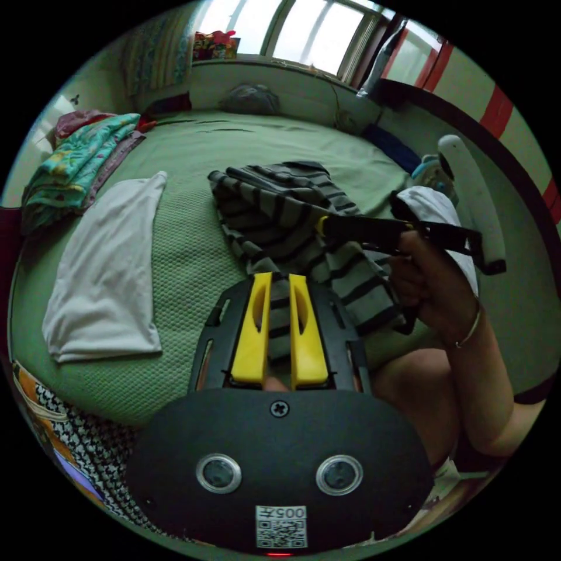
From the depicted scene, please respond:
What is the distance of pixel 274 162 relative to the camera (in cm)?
34.2

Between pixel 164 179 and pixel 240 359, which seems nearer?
pixel 240 359

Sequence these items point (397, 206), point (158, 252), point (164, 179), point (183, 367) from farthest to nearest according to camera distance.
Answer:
point (397, 206) > point (164, 179) > point (158, 252) > point (183, 367)

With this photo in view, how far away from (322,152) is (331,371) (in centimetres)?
65.6

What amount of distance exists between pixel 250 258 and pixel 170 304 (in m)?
0.117

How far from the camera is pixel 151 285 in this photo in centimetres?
16.7

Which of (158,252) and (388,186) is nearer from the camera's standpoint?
(158,252)

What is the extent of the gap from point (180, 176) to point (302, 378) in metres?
0.397

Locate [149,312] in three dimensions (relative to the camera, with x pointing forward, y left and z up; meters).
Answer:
(0.156, 0.159, -0.033)

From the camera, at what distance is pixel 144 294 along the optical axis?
0.158 m

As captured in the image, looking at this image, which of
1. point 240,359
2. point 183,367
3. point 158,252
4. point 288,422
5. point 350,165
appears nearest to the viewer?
point 288,422

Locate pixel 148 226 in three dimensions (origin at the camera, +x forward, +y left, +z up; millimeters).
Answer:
(180, 194, 85)

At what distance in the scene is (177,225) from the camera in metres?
0.206

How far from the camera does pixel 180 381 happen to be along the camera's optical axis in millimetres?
145

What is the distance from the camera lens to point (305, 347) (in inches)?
2.89

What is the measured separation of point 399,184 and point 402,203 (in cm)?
26.8

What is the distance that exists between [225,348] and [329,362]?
0.048 metres

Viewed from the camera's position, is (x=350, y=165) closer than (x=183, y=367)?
No

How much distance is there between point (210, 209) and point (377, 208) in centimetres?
37.4

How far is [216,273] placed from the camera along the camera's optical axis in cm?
20.1

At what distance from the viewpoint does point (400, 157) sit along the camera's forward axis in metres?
0.743

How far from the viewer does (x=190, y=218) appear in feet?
0.707

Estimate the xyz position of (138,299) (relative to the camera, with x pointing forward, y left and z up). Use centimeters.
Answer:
(15.5, 17.9, -1.8)
